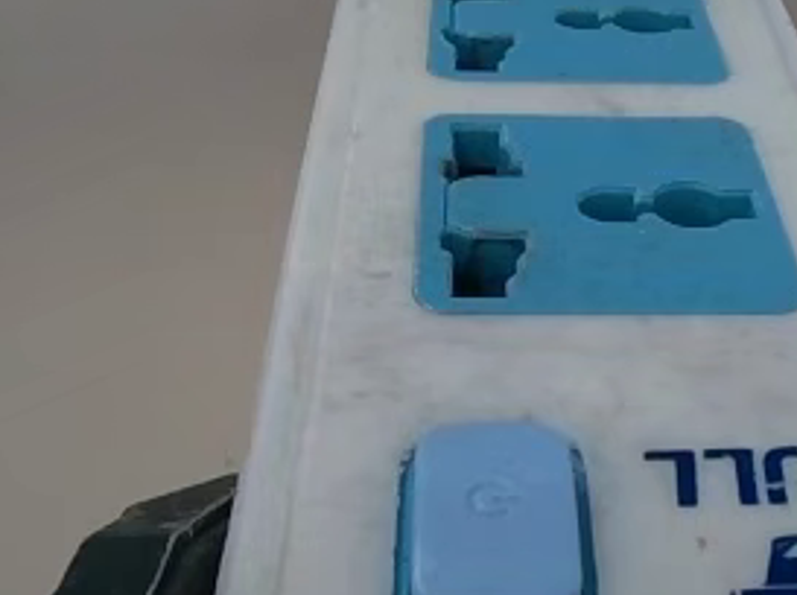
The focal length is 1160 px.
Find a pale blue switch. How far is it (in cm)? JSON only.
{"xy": [494, 552], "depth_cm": 6.8}
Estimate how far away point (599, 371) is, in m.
0.084
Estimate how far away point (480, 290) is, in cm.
9.7
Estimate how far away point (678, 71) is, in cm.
12.2
